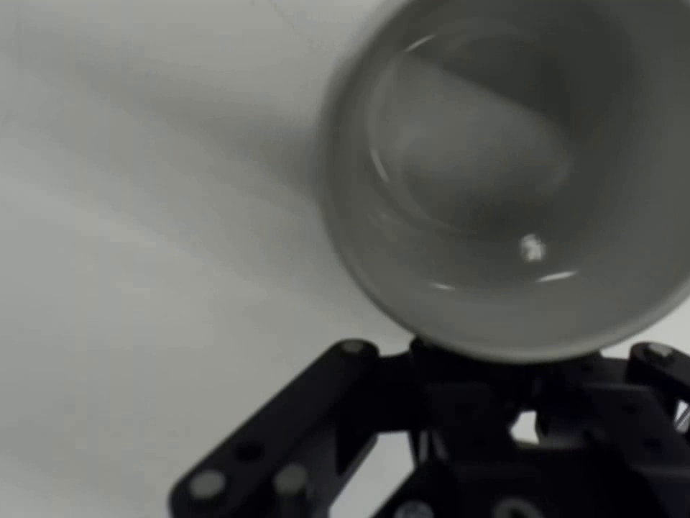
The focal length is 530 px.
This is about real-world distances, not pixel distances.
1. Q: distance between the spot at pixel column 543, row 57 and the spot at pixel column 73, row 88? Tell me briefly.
Roughly 6.8in.
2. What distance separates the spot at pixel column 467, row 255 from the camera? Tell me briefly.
7.4in.
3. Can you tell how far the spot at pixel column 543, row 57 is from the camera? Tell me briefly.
Roughly 6.9in.
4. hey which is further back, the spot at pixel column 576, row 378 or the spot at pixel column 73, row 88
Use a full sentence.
The farther one is the spot at pixel column 73, row 88.
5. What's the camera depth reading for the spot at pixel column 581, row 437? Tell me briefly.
Approximately 4.2in.
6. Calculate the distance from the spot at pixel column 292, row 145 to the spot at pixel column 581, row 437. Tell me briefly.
About 5.8in apart.
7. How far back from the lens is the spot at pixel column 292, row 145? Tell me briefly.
8.1in.
